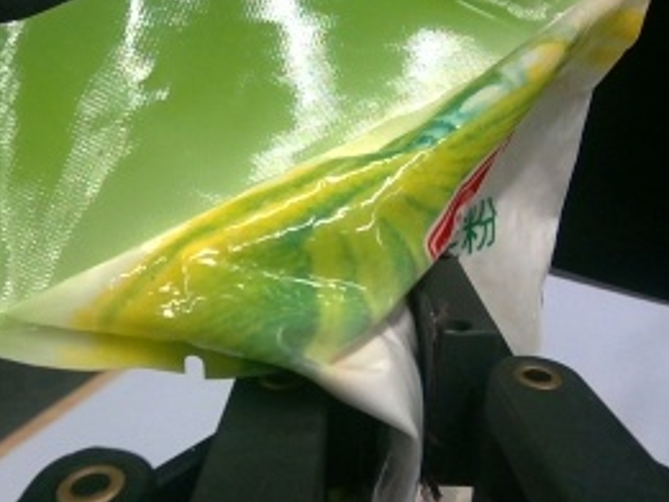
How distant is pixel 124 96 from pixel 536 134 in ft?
0.26

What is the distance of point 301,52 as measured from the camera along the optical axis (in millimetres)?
99

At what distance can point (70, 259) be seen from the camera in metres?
0.09

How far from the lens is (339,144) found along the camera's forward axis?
9.1 cm

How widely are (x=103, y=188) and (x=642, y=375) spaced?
17.41 inches

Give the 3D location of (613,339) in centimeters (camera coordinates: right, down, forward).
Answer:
(23.2, 7.4, 46.1)

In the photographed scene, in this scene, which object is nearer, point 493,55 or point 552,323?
point 493,55

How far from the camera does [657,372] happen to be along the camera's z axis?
16.76 inches

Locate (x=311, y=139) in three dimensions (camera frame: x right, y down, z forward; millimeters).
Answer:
(-4, -18, 93)

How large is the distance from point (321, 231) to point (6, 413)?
160.2 centimetres

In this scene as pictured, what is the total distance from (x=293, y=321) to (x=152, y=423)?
38.4cm

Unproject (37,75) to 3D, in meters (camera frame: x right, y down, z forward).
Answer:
(-0.053, -0.031, 0.099)

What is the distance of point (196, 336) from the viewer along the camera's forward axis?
7.6 centimetres

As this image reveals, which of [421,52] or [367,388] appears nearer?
[367,388]

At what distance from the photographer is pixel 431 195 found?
87 millimetres

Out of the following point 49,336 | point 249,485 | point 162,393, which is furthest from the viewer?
point 162,393

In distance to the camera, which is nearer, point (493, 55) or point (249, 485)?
point (249, 485)

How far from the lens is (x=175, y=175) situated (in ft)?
0.30

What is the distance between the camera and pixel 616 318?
48.3cm

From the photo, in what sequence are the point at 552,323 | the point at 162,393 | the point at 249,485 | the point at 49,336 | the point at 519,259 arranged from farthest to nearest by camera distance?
the point at 552,323, the point at 162,393, the point at 519,259, the point at 49,336, the point at 249,485

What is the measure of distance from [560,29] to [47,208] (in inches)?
3.59

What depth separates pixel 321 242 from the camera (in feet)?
0.26

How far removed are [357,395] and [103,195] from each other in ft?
0.17
